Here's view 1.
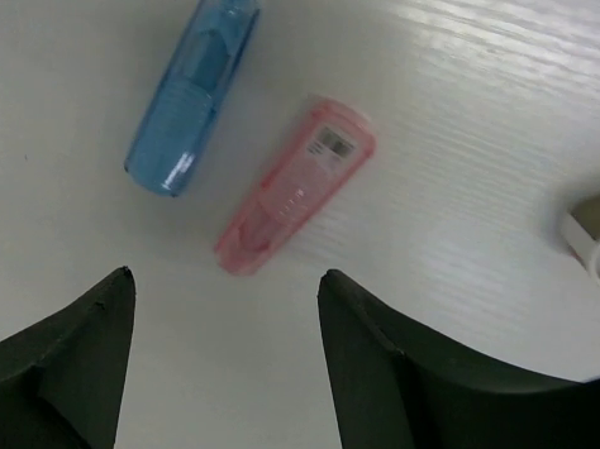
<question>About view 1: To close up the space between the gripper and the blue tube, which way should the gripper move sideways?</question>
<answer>left</answer>
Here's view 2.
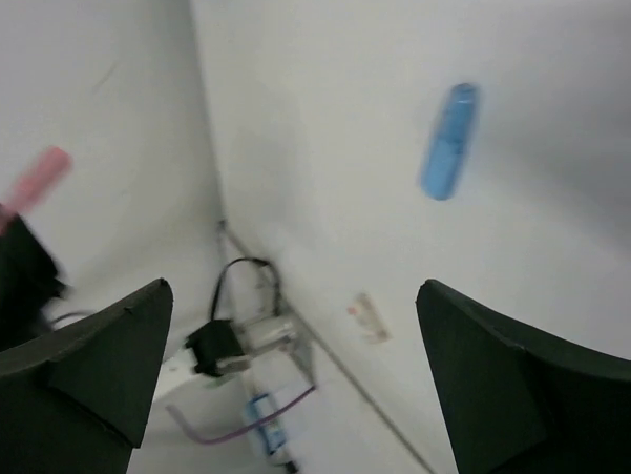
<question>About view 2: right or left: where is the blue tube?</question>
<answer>right</answer>
